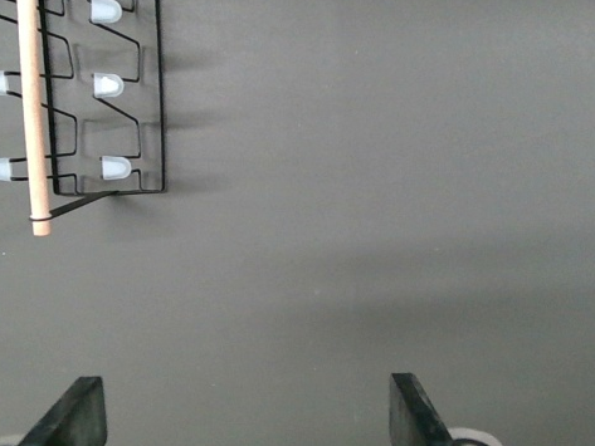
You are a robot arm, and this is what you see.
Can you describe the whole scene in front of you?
I'm looking at a plain grey surface that is mostly bare. In the upper left, partly cut off by the edge, is a black wire rack with white tips and a light wooden bar. Two dark gripper fingers show at the bottom edge.
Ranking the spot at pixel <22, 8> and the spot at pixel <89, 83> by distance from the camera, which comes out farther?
The spot at pixel <89, 83>.
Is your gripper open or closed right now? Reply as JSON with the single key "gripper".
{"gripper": "open"}
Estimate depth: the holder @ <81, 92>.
About 554 millimetres.
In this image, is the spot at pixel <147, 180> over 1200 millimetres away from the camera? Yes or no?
No.
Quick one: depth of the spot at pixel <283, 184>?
About 584 millimetres.
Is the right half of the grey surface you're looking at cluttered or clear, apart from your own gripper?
Clear
